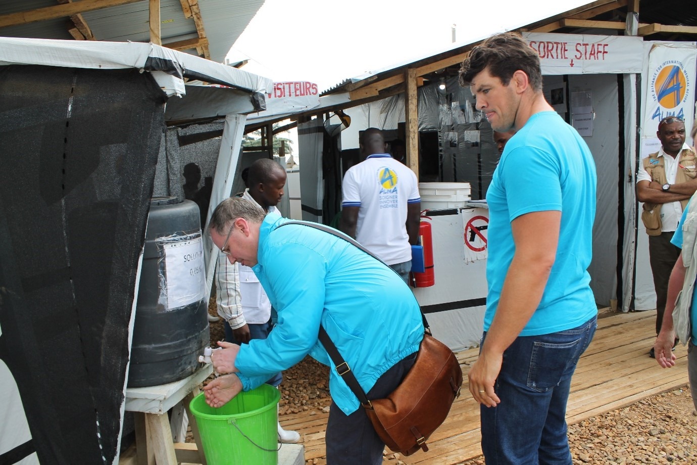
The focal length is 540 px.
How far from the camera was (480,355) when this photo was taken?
6.07ft

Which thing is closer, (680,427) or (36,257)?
(36,257)

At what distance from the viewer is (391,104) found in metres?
8.00

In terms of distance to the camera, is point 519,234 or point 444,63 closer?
point 519,234

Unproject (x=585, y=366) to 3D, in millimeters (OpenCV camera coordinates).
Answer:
(2127, 1205, 4844)

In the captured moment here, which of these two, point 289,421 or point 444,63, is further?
point 444,63

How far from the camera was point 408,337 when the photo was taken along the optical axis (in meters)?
2.14

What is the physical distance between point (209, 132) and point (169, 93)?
534cm

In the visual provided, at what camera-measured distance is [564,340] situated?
1840 mm

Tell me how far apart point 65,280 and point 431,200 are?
386cm

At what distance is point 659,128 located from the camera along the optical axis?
16.2 feet

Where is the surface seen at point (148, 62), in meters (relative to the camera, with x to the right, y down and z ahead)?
(-0.64, -0.54, 1.73)

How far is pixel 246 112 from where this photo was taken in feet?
9.14

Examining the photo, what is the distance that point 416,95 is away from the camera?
5.09m

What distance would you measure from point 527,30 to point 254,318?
154 inches

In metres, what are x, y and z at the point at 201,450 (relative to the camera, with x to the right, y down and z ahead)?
(-0.67, 0.99, 2.46)

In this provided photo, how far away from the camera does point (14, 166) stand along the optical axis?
6.04 feet

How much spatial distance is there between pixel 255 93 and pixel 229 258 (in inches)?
36.2

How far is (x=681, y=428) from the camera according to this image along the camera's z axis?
376 centimetres

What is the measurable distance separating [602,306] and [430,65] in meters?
3.64

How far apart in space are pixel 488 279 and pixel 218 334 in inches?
178

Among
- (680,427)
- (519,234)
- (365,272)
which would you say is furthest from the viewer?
(680,427)

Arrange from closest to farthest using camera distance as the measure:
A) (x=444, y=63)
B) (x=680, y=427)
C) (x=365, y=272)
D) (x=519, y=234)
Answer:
(x=519, y=234)
(x=365, y=272)
(x=680, y=427)
(x=444, y=63)
